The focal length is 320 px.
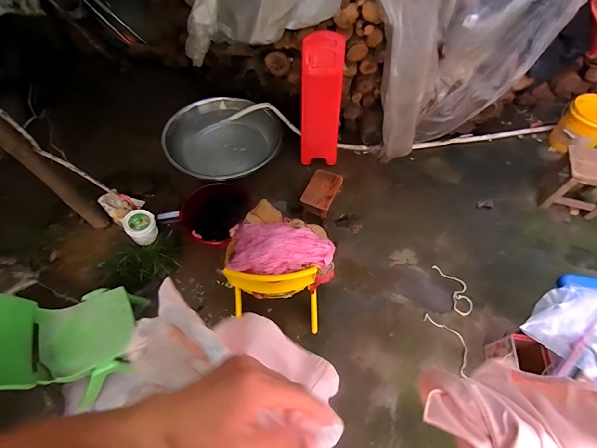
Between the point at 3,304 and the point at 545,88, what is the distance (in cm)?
257.7

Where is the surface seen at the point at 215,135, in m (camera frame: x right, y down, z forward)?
(-0.472, -0.505, 1.831)

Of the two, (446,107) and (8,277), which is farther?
(446,107)

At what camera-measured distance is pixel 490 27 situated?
1.469 metres

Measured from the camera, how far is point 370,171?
178.4cm

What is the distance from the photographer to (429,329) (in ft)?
4.373

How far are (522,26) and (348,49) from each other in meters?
0.769

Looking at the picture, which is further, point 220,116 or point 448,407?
point 220,116

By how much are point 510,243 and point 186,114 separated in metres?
1.800

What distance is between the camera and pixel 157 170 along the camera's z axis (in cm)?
161.7

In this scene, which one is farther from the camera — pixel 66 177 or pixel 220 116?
pixel 220 116

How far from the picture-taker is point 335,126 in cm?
167.8

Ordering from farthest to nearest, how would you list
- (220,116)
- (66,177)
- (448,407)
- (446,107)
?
(220,116)
(446,107)
(66,177)
(448,407)

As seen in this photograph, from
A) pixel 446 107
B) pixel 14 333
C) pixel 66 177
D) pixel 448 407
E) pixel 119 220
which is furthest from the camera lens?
pixel 446 107

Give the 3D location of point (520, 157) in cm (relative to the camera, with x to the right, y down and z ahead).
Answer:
(124.3, -37.4, 180.6)

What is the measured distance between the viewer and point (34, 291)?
1.378 metres

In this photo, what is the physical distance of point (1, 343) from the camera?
900mm

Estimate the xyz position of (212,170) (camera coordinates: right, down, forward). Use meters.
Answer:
(-0.485, -0.303, 1.820)

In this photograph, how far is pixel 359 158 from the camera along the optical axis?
1825mm

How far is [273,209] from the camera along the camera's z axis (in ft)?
3.852

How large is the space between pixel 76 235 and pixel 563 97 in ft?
8.611

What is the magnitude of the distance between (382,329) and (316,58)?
1.253 metres

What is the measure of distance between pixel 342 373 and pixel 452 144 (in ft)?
4.575
